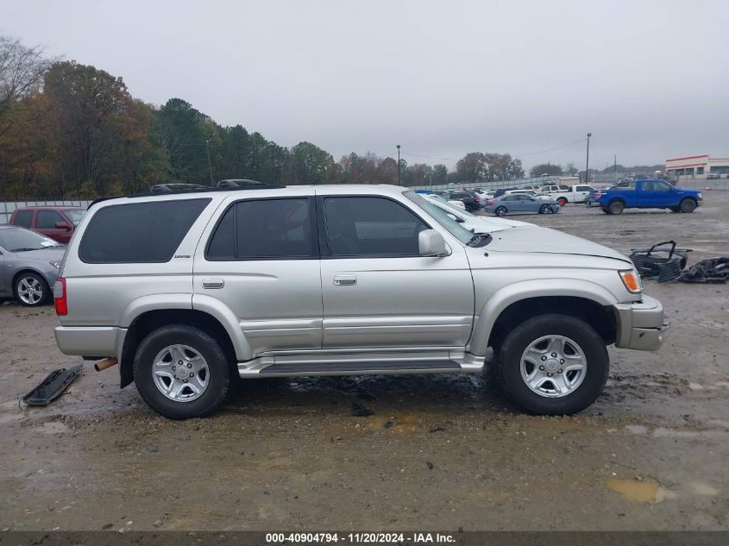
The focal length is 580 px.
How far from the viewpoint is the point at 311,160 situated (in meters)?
64.8

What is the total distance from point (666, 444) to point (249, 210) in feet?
12.2

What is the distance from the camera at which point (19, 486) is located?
3.96 m

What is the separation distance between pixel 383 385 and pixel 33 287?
314 inches

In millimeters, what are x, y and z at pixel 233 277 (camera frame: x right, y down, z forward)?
(-1069, 35, 4711)

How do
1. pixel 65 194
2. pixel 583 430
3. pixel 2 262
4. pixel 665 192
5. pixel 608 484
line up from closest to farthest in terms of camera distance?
pixel 608 484 → pixel 583 430 → pixel 2 262 → pixel 665 192 → pixel 65 194

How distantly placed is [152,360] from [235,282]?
991 millimetres

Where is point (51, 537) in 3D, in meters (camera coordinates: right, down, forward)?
(-1.81, 1.53, 3.34)

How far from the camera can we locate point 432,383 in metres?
5.72

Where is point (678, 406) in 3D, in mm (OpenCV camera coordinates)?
(2644, 1126, 4867)

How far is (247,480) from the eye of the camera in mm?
3904

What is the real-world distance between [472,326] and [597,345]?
99 cm

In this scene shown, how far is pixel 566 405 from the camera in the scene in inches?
184

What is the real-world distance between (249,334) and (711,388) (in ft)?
13.6

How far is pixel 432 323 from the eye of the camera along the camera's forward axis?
4625 mm

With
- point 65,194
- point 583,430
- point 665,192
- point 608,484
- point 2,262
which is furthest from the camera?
point 65,194

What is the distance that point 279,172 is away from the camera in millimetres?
55750

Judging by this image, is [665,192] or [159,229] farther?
[665,192]

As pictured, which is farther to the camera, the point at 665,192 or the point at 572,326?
the point at 665,192

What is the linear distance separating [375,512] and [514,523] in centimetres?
81

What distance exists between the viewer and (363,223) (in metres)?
4.88

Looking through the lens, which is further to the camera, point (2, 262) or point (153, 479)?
point (2, 262)

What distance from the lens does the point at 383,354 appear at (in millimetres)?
4762
